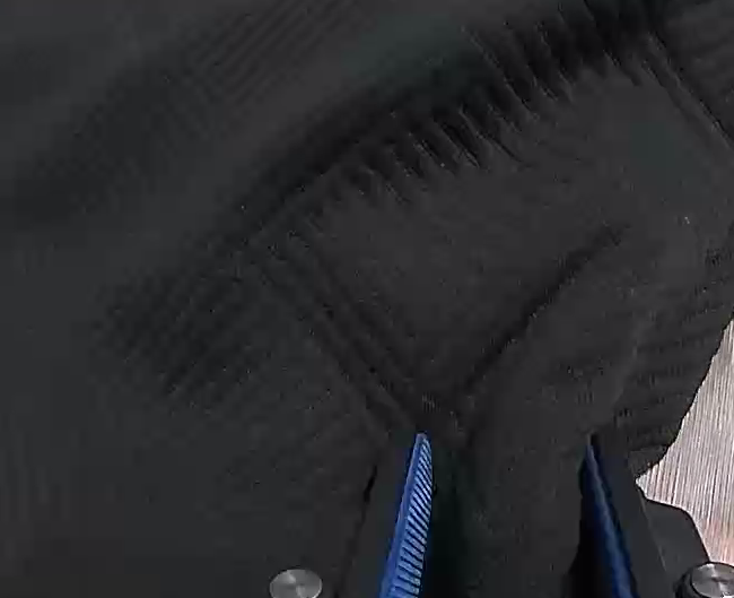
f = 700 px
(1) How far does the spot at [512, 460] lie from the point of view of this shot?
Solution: Close to 11.5 centimeters.
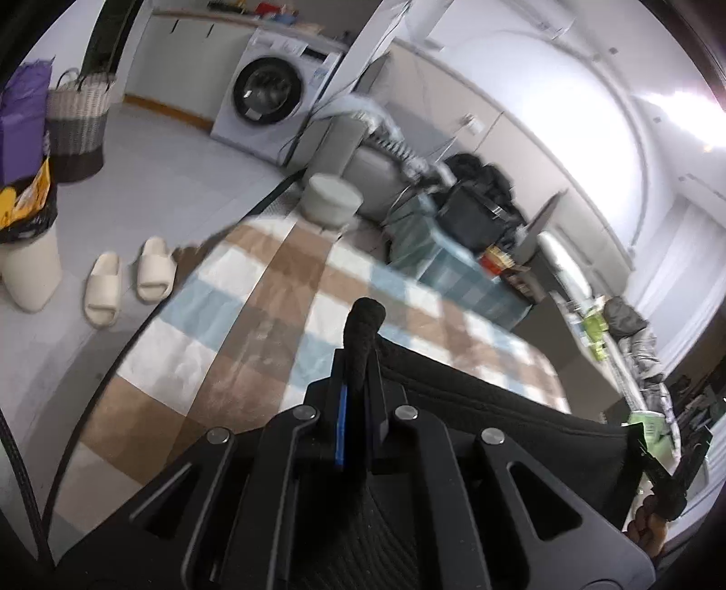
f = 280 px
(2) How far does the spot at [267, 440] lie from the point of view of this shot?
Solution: Close to 6.3 centimeters.
